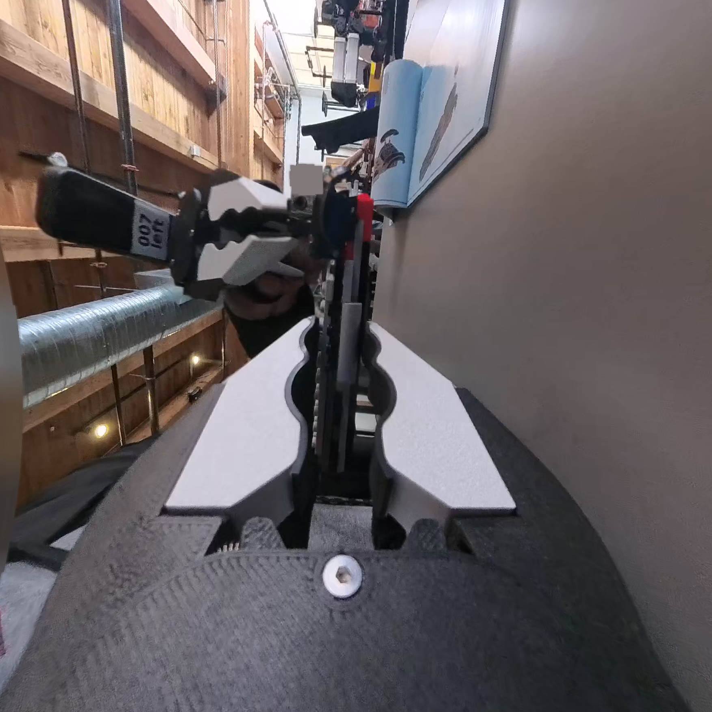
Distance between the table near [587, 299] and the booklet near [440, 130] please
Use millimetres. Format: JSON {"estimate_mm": 213}
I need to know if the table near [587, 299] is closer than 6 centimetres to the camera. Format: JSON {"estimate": false}
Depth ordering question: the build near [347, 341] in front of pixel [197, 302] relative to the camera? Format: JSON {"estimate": true}
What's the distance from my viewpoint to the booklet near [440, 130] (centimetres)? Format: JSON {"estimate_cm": 23.7}
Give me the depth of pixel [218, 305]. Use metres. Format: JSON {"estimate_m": 4.094}
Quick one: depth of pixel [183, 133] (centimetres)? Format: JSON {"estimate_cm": 454.4}
